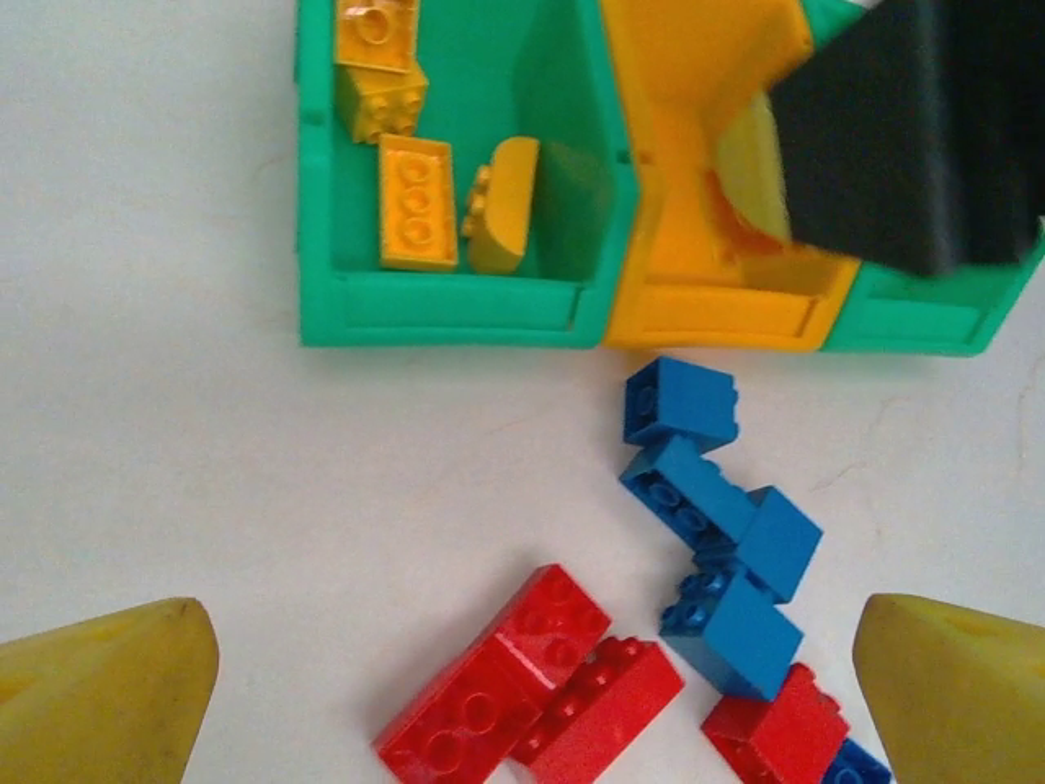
**Which one is deeper in the image, the blue lego at x=673, y=396 or the large red lego at x=618, y=690?**
The blue lego.

**Estimate the actual length of the blue lego at x=673, y=396. Give it in cm.**
5 cm.

**Please tell me the depth of the orange bin as seen from the camera. Give it in cm.**
34 cm.

